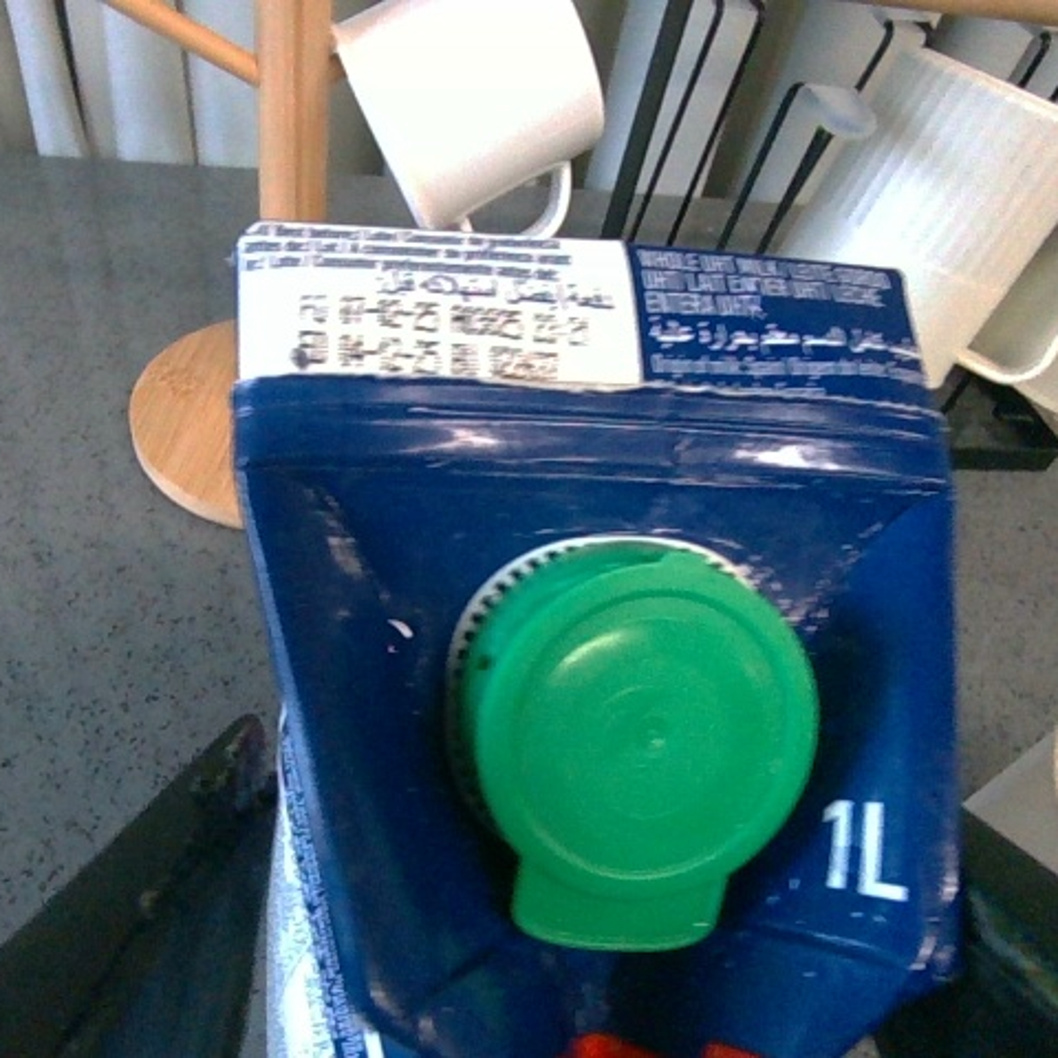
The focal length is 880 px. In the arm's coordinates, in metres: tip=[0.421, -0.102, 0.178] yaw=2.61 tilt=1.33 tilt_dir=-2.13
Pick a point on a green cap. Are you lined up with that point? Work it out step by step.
Green cap: pixel (631, 739)
Where the gripper would land if lowered straight down: (520, 727)
Offset right in the picture ≈ 0.002 m
Offset up in the picture ≈ -0.022 m
Picture right, in the arm's axes = (cos(yaw), sin(yaw)) = (cos(2.61), sin(2.61)) = (-0.862, 0.507)
Picture up, in the arm's axes = (-sin(yaw), cos(yaw)) = (-0.507, -0.862)
Move = offset right × picture right + offset up × picture up = 0.002 × (-0.862, 0.507) + (-0.022) × (-0.507, -0.862) = (0.009, 0.020) m
New position = tip + move = (0.421, -0.102) + (0.009, 0.020) = (0.430, -0.082) m
Length of the move = √(0.009² + 0.020²) = 0.022 m
Lined up (within 0.02 m)? 0.022 ≥ 0.02, so no
